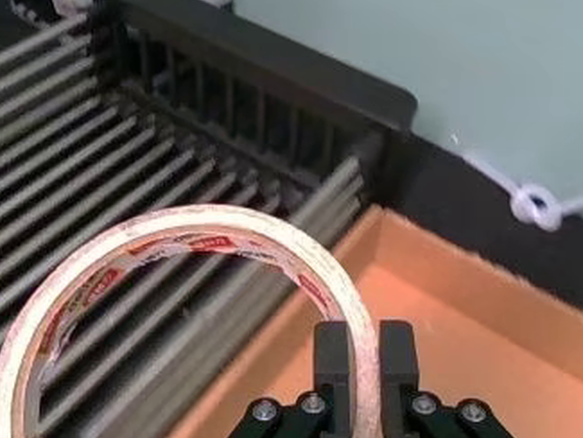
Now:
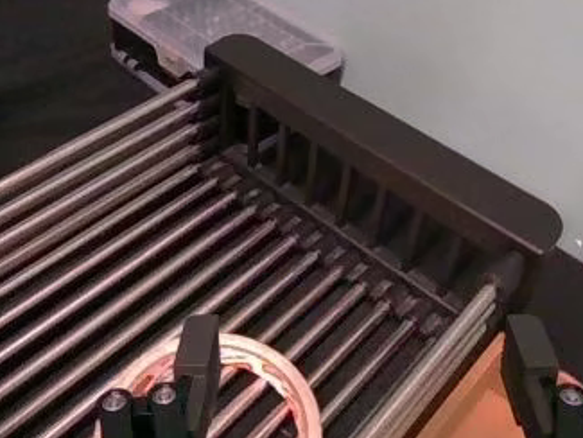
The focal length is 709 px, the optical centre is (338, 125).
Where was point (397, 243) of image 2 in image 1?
[285, 149]
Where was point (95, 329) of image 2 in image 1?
[5, 242]
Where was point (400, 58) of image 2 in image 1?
out of view
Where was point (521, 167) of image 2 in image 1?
[397, 75]
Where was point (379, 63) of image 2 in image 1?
out of view
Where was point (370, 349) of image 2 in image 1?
hidden
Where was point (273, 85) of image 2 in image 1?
[156, 11]
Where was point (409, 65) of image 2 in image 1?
out of view
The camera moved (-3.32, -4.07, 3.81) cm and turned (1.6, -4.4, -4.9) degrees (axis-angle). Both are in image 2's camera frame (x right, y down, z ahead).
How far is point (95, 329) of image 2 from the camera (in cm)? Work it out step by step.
In image 1: (5, 242)
Lens distortion: small
With the camera's turn undone = (5, 242) rotated by (-1.6, 4.4, 4.9) degrees = (59, 232)
Disparity in y = 232 − 329 = -97 px
Pixels from centre = 232 − 125 = 107 px
Depth = (focal length × move down − pixels from centre × move ahead) ÷ disparity = (709 × (-4.07) − 107 × 3.81) ÷ (-97) = (-2885.63 − 407.67) ÷ (-97) = -3293.3 ÷ (-97) = 34.0 cm
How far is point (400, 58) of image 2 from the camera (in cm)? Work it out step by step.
In image 1: out of view, so can't triangulate
Depth ≈ 46.1 cm
